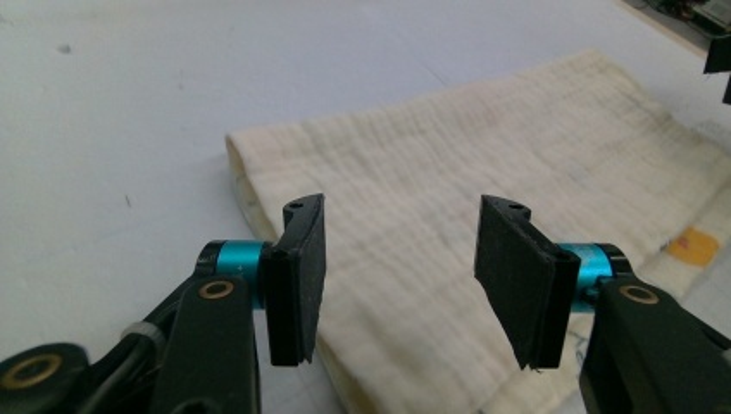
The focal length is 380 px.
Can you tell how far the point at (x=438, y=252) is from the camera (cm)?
16.3 cm
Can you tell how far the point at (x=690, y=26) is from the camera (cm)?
253.4 cm
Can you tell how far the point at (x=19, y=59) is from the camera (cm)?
17.3 cm
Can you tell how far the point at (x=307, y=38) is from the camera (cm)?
23.7 cm
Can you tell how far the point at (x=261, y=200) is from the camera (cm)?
14.5 cm
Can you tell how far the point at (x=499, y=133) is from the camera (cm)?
22.1 cm
